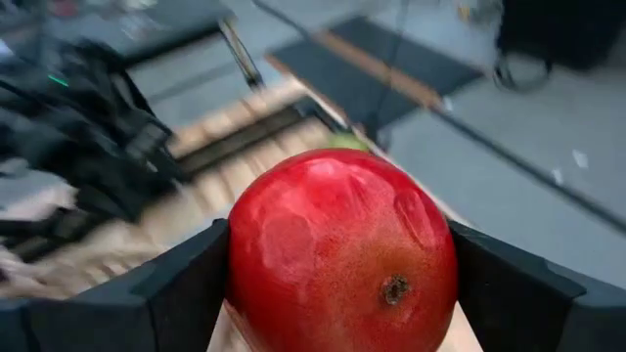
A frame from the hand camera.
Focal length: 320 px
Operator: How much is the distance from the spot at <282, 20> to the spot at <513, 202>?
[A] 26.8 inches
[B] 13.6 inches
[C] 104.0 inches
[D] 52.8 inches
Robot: C
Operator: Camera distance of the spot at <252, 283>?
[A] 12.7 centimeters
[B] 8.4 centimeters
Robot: B
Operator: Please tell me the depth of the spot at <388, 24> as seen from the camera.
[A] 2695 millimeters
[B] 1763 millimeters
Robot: A
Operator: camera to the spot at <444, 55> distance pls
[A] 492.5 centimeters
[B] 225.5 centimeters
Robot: B
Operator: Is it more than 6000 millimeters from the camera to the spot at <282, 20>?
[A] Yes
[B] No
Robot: B
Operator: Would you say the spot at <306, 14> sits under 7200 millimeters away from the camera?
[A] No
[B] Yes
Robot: B
